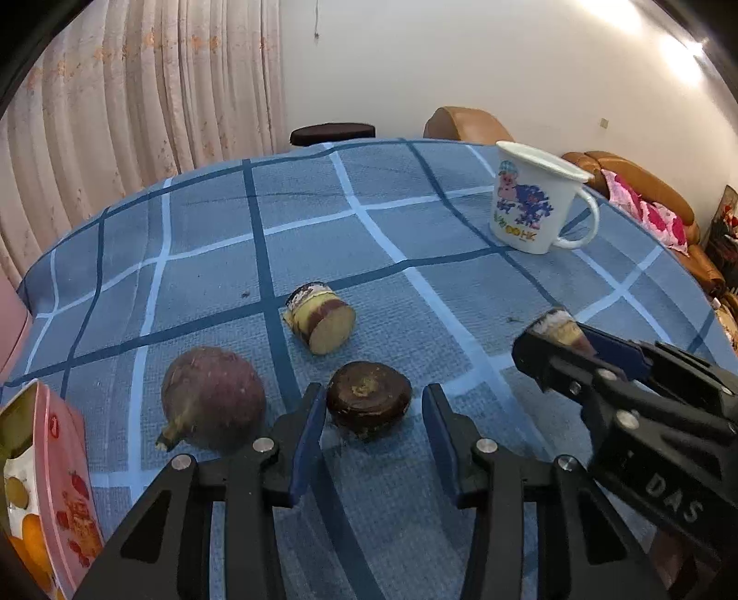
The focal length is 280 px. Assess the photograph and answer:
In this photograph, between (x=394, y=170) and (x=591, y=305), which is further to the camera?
(x=394, y=170)

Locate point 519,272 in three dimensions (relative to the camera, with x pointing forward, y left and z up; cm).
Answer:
(22.3, -12.9, 4.0)

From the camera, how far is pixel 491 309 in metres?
0.19

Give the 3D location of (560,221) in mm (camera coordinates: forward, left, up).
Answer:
(218, -182, 93)

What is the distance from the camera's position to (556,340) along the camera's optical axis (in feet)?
0.34

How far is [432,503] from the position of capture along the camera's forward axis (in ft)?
0.34

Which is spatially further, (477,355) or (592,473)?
(477,355)

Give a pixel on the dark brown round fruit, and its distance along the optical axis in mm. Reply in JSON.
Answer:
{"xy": [369, 400], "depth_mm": 117}

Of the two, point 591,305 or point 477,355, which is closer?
point 477,355

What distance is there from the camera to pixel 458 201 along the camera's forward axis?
30.3cm

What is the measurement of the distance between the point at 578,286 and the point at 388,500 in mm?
240

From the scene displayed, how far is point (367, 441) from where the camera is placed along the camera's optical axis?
126 mm

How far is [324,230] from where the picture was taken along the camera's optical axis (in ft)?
0.83

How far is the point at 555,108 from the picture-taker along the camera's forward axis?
1.49 meters

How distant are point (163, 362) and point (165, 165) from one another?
1.29 meters

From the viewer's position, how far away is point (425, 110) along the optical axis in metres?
1.82

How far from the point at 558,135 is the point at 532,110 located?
1.056ft

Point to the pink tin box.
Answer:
(64, 484)

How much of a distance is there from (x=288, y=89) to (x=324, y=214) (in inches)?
94.93
